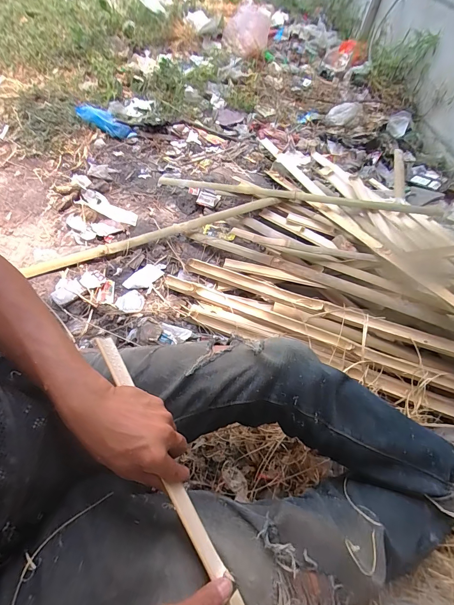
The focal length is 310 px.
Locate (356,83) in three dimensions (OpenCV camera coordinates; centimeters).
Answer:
(67.0, -113.0, 159.3)

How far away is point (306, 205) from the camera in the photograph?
3.287 feet

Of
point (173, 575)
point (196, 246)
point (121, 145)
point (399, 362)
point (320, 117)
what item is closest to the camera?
point (173, 575)

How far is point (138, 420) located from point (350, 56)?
6.700 feet

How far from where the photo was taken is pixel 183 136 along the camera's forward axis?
1244mm

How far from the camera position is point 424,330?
2.388ft

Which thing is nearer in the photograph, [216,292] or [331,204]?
[216,292]

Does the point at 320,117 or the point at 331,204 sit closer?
the point at 331,204

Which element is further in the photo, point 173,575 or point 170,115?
point 170,115

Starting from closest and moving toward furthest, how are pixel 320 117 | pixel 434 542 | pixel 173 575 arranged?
1. pixel 173 575
2. pixel 434 542
3. pixel 320 117

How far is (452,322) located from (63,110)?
58.76 inches

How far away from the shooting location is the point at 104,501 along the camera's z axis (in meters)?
0.373

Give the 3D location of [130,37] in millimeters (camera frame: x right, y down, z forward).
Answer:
(-481, -1322, 1541)

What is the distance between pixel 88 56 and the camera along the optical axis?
1437mm

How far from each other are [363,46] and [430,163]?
80.0 cm

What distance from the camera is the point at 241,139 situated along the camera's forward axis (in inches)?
50.58

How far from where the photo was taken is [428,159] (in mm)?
1399

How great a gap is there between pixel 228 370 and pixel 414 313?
1.752ft

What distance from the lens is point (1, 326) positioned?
35.2 centimetres

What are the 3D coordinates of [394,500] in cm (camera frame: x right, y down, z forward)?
(25.8, 30.4, 47.4)

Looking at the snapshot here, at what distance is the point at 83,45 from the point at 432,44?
64.37 inches

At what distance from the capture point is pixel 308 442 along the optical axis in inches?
19.31

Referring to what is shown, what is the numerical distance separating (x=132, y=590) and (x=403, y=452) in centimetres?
41.5
